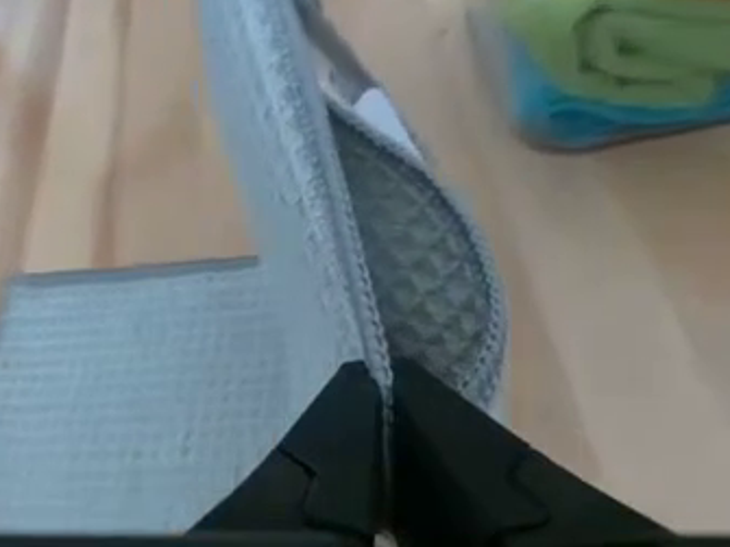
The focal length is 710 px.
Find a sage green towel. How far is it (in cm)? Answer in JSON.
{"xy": [635, 46], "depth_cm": 28.0}
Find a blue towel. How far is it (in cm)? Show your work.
Pixel: (572, 123)
Endpoints: (510, 87), (718, 124)
Size in pixels = √((718 - 510)² + (124 - 87)²) = 211 px
Actual size ≈ 9.3 cm
Distance from the camera = focal length · actual size / size in pixels = 710 · 9.3 / 211 = 31.3 cm
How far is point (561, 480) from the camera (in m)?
0.067
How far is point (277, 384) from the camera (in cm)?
28.8
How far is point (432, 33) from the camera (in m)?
0.391
